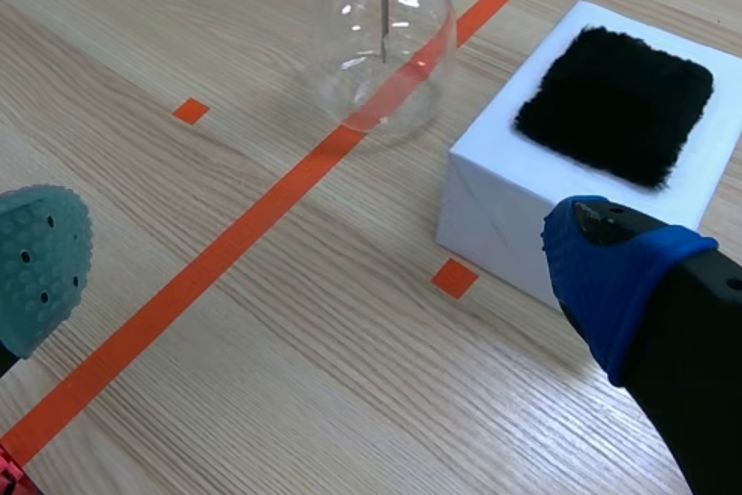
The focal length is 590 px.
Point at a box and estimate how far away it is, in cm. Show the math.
Position in the image: (505, 179)
Endpoints: (487, 106), (705, 209)
Size in pixels = √((705 - 487)² + (209 - 106)²) = 241 px
Real size ≈ 10.9 cm
Depth = focal length · real size / size in pixels = 590 · 10.9 / 241 = 26.7 cm
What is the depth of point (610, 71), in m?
0.296
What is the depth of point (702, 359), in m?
0.075
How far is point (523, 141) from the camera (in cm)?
27.7
